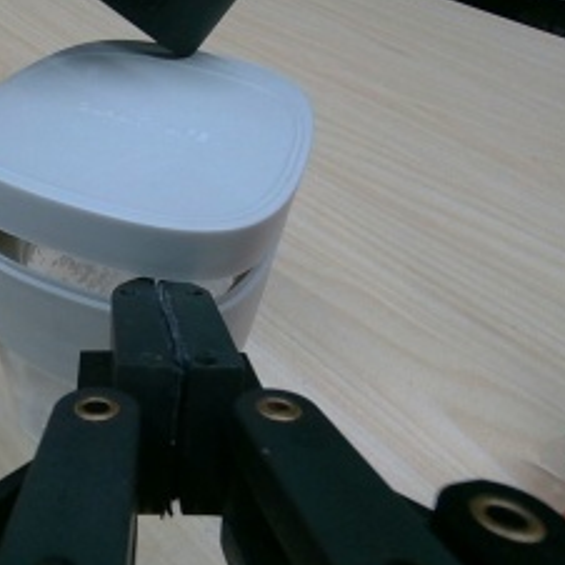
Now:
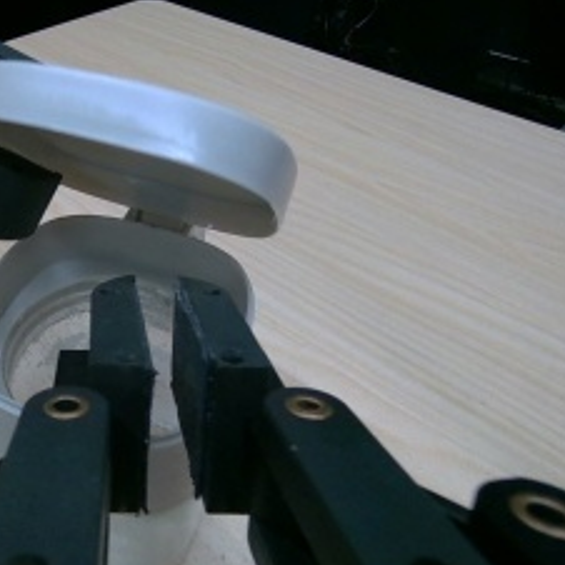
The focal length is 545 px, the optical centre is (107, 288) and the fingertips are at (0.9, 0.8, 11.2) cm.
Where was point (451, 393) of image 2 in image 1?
[480, 317]
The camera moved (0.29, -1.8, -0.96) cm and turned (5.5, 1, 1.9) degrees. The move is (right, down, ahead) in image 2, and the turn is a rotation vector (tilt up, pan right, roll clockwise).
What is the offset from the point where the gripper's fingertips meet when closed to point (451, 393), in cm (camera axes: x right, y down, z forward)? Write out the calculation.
Match in image 1: (480, 317)
Lens distortion: small
With the camera's turn undone = (480, 317) rotated by (-5.5, -1, -1.9) degrees = (471, 357)
Disparity in y = 357 − 393 = -36 px
Pixels from centre = 357 − 288 = 69 px
Depth = (focal length × move down − pixels from centre × move ahead) / disparity = (545 × (-1.8) − 69 × (-0.96)) / (-36) = (-981 − (-66.24)) / (-36) = -914.76 / (-36) = 25.4 cm
Right of the camera ≈ 16.2 cm
Down from the camera ≈ 5.0 cm
Offset = (right, down, depth) − fingertips = (16.2, 5.0, 25.4) − (0.9, 0.8, 11.2) = (15.3, 4.2, 14.2) cm
Would closing now pinch that exact spot? no
